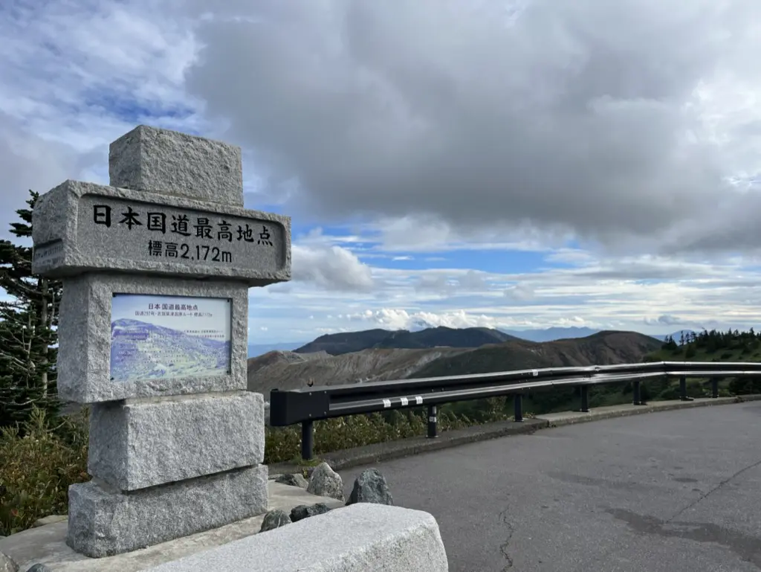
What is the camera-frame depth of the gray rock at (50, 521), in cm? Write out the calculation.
Edge pixels: (33, 523), (67, 516)
Physical size across the line of sight ≈ 28.7 cm
Size in pixels = √((67 - 33)² + (523 - 516)²) = 35 px
Focal length ≈ 580 px
Distance = focal length · physical size / size in pixels = 580 · 28.7 / 35 = 475.6 cm
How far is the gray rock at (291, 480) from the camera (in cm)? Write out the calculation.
Edge pixels: (274, 479), (307, 486)
Physical size across the line of sight ≈ 34.4 cm
Size in pixels = √((307 - 274)² + (486 - 479)²) = 34 px
Distance = focal length · physical size / size in pixels = 580 · 34.4 / 34 = 586.8 cm
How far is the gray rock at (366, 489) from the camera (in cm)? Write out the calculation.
Edge pixels: (345, 503), (393, 503)
Physical size across the line of sight ≈ 38.0 cm
Size in pixels = 393 - 345 = 48 px
Distance = focal length · physical size / size in pixels = 580 · 38.0 / 48 = 459.2 cm
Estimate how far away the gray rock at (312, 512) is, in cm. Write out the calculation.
Edge pixels: (289, 516), (326, 504)
Physical size across the line of sight ≈ 28.8 cm
Size in pixels = √((326 - 289)² + (516 - 504)²) = 39 px
Distance = focal length · physical size / size in pixels = 580 · 28.8 / 39 = 428.3 cm
